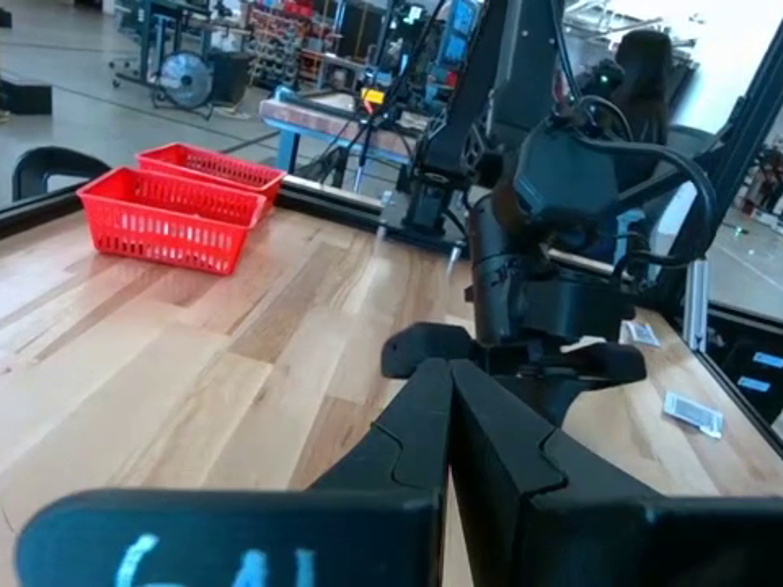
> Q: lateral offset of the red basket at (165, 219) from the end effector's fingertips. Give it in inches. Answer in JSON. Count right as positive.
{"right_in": -9.2}
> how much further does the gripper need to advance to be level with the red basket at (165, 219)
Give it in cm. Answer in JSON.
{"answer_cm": 38.1}
